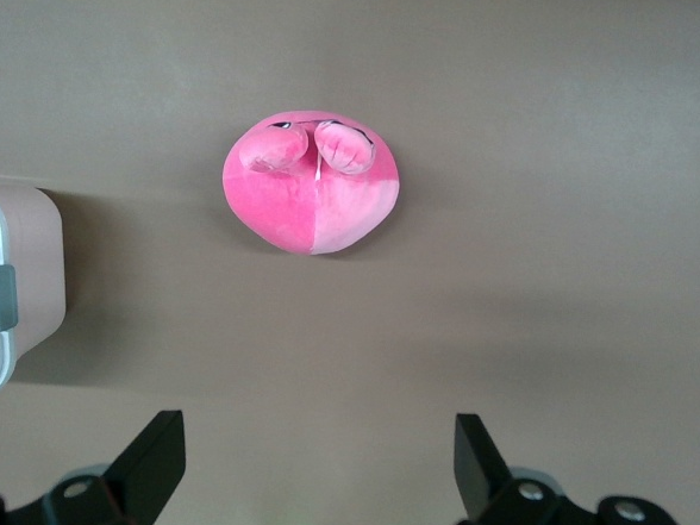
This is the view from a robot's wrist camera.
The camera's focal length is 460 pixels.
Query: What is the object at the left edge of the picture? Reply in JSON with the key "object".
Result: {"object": "pale plastic container with a grey latch"}
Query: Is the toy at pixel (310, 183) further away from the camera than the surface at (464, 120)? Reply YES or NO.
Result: NO
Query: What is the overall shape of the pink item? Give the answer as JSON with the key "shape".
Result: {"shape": "round"}
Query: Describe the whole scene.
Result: A round pink plush item lies on a plain greyish surface, above the middle of the picture. Part of a pale container with a grey latch shows at the left edge. Two black gripper fingers reach in from the bottom corners.
